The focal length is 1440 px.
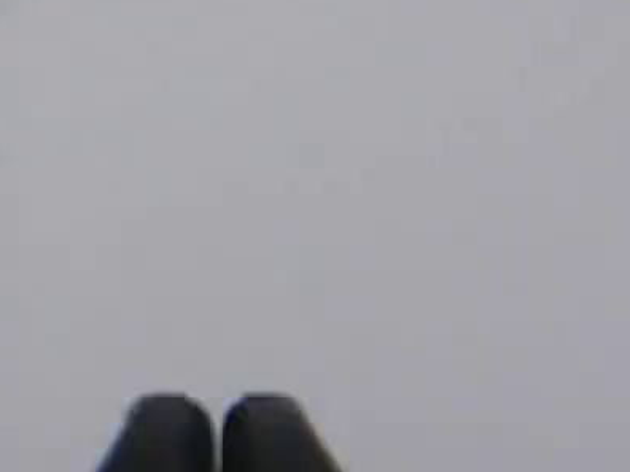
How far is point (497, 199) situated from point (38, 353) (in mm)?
89

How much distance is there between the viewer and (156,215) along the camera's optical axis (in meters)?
0.265

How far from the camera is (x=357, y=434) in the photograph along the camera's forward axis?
26.9 cm

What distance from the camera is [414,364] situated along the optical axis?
0.269 metres

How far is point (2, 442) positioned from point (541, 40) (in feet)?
0.405

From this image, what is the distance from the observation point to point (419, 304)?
0.268 metres

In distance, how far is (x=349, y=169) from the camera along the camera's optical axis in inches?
10.47

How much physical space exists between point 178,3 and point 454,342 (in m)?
0.080

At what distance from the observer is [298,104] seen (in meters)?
0.265

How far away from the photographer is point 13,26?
10.27 inches

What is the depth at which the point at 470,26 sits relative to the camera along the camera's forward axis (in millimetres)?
265

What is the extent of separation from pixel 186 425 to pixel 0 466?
16.7 cm

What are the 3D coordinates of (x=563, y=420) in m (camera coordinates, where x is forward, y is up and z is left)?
(0.271, -0.033, -0.045)

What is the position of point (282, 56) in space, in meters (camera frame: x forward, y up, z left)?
(0.264, 0.033, 0.006)

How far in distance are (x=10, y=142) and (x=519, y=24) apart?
0.096 meters

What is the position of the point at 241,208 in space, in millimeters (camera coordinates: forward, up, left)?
(265, 5, 14)

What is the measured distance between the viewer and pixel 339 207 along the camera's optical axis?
10.48 inches

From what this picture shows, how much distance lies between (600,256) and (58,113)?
0.337 ft
